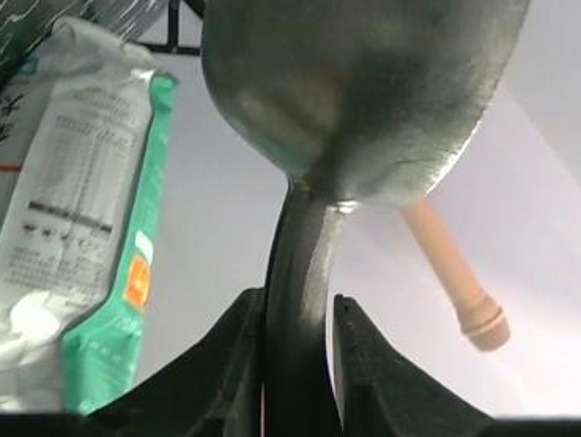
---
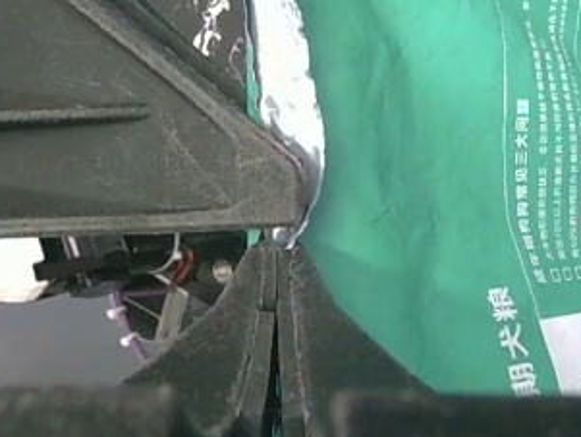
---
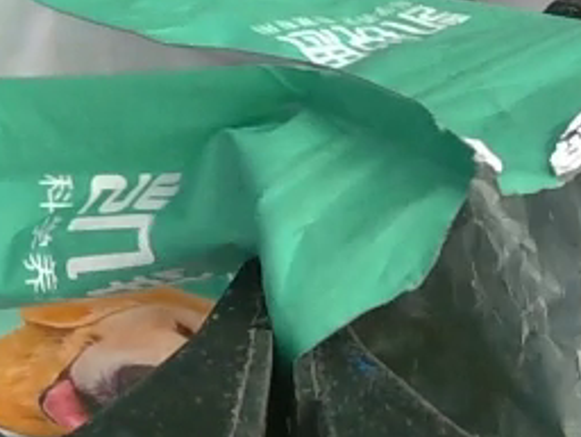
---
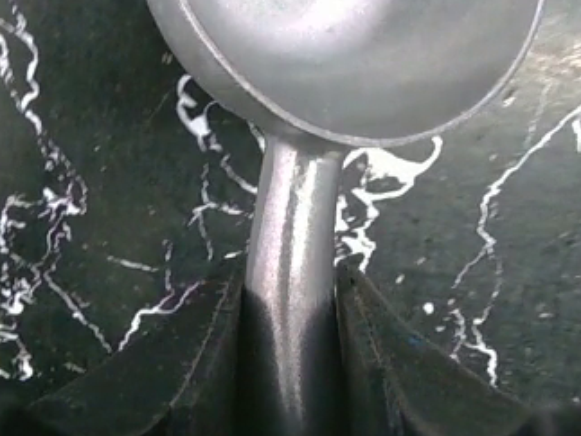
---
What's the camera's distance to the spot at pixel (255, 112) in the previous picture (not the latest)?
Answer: 13.6 centimetres
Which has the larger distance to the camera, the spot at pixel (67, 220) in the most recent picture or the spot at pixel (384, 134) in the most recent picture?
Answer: the spot at pixel (67, 220) in the most recent picture
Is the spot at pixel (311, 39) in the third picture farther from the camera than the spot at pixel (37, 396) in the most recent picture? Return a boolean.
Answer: false
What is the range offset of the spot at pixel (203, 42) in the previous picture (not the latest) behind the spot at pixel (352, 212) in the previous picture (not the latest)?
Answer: 2.0 centimetres
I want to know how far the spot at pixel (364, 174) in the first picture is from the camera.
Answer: 10.9 centimetres
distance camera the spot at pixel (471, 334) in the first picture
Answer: 64.5 centimetres
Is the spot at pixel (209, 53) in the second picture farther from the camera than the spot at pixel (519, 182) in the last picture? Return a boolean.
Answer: true
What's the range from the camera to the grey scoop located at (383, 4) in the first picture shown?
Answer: 9.6 centimetres
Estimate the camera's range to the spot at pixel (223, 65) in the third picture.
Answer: 13.7 centimetres
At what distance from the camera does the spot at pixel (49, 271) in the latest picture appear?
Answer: 22.9 centimetres
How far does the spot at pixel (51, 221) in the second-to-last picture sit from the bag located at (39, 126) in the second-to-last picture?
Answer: 1.6 centimetres
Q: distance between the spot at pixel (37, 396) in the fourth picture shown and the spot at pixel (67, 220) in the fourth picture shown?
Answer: 7.9 centimetres
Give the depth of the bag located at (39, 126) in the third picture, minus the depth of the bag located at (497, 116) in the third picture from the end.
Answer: -4.3 centimetres
